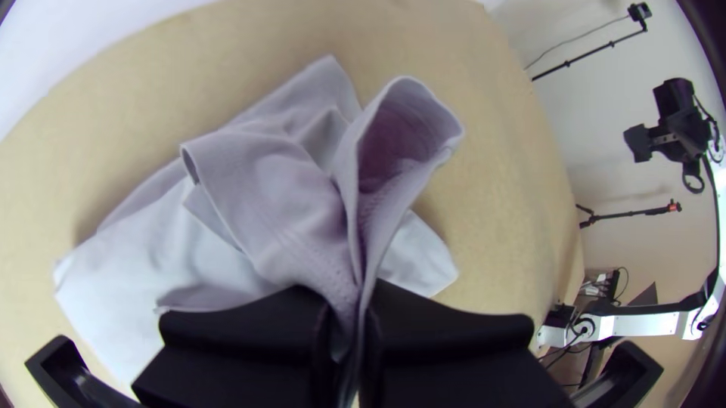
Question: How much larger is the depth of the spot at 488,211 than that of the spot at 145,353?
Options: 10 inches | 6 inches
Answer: 6 inches

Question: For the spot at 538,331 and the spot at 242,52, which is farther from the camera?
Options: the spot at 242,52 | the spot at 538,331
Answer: the spot at 538,331

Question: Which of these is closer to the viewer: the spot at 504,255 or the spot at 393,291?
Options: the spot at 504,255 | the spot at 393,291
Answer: the spot at 393,291

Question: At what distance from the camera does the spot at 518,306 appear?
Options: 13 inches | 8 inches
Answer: 13 inches

